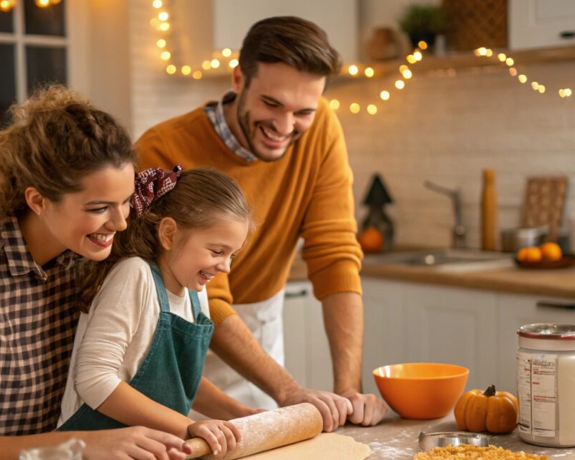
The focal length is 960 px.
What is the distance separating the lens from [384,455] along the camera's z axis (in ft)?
5.39

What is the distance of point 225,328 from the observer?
2.05 m

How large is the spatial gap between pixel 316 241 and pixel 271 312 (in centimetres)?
27

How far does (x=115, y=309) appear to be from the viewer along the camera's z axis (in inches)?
62.8

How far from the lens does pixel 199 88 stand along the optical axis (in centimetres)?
451

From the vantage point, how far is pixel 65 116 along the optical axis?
1.55 metres

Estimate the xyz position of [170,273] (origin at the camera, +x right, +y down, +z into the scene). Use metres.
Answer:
(-0.21, 0.08, 1.74)

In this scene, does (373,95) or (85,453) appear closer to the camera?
(85,453)

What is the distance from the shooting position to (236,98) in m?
2.33

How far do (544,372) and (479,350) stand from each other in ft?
6.49

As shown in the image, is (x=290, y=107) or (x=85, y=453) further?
(x=290, y=107)

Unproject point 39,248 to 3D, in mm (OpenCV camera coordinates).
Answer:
(-414, 30, 1589)

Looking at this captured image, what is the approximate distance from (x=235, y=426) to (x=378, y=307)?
237 cm

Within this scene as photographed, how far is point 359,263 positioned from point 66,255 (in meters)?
0.94

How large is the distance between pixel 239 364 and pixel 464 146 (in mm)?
2604

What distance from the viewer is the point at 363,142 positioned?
4.80 metres

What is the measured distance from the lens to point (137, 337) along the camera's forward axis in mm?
1628

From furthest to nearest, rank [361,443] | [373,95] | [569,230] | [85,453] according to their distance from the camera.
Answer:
[373,95] > [569,230] > [361,443] > [85,453]

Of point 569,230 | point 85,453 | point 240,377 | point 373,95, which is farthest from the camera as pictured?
point 373,95

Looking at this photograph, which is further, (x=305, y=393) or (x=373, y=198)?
(x=373, y=198)

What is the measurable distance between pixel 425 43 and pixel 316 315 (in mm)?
1289

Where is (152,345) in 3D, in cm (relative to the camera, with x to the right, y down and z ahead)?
(-23, 20, 163)

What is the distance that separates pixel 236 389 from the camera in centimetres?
247
